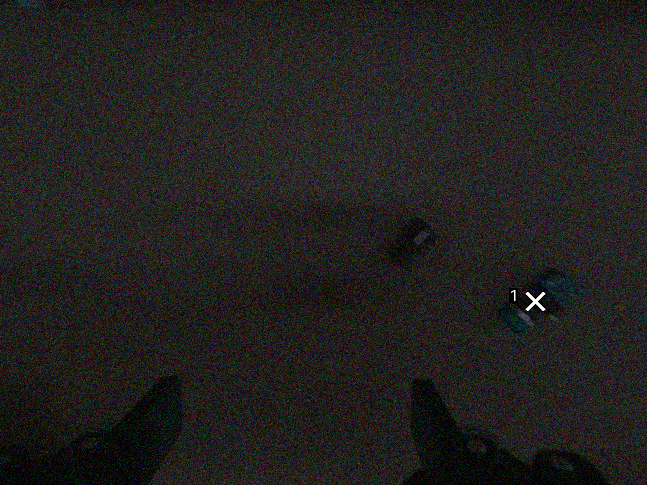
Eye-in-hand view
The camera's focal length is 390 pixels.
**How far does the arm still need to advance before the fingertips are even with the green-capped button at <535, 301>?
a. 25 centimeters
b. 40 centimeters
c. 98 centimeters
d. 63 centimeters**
a

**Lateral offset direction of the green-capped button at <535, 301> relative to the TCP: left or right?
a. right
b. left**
a

